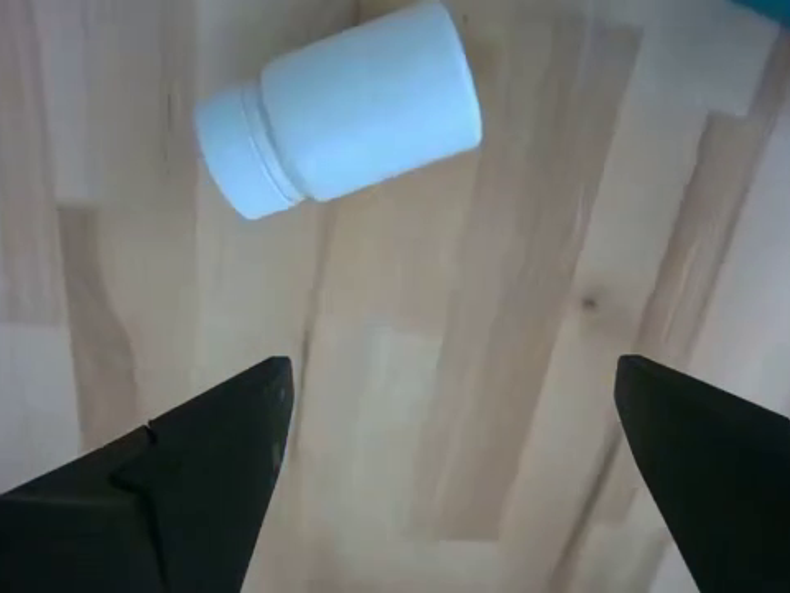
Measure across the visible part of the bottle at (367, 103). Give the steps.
Physical size ≈ 6.9 cm
Edges: (208, 162), (468, 67)
Size in pixels = √((468 - 208)² + (162 - 67)²) = 277 px
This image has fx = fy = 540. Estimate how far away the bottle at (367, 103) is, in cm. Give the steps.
Depth = focal length · physical size / size in pixels = 540 · 6.9 / 277 = 13.5 cm
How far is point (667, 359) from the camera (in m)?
0.216
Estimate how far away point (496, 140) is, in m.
0.177
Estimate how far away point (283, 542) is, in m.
0.240
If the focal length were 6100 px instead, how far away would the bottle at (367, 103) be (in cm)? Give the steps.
Depth = focal length · physical size / size in pixels = 6100 · 6.9 / 277 = 151.9 cm
